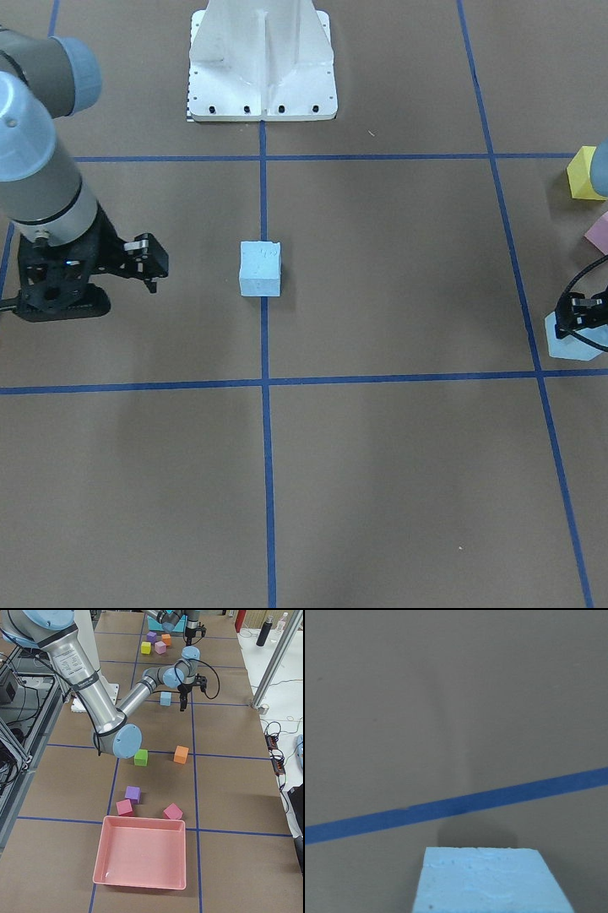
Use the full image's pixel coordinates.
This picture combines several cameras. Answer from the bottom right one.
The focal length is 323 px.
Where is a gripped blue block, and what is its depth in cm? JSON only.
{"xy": [485, 881], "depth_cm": 14.1}
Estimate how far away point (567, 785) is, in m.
0.18
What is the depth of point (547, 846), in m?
0.19
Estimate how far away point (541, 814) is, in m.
0.18
